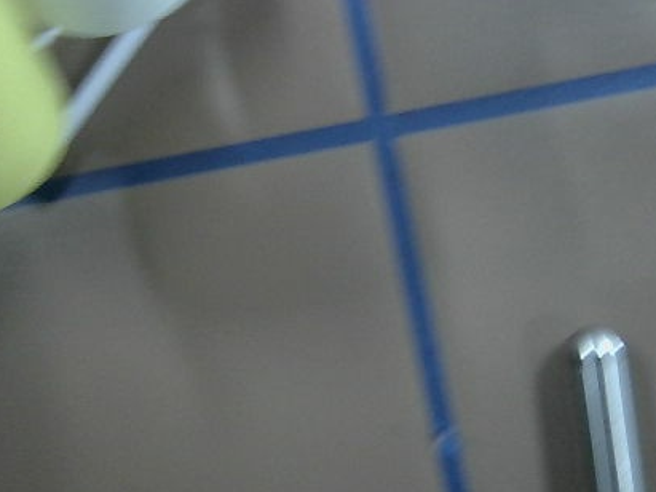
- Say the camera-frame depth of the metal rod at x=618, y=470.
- 295 mm
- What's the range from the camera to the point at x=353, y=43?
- 305 mm
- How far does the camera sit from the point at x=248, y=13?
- 309 mm
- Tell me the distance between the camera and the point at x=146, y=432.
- 321 mm
